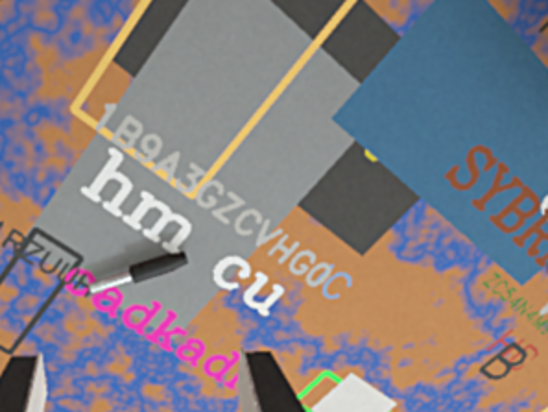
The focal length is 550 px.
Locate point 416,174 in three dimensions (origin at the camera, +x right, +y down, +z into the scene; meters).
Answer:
(0.051, -0.010, 0.229)

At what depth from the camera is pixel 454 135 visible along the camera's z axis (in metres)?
0.227

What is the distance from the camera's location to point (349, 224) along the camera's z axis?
0.229 meters

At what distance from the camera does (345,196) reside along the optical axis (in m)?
0.225

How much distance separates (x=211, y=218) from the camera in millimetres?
214

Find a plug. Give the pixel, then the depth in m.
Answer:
(142, 270), 0.207 m

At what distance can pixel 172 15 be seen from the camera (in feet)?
0.610

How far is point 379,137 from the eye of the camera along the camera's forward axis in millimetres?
219

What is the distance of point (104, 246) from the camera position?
20.7 centimetres

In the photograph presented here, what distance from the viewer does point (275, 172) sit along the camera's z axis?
0.702 ft
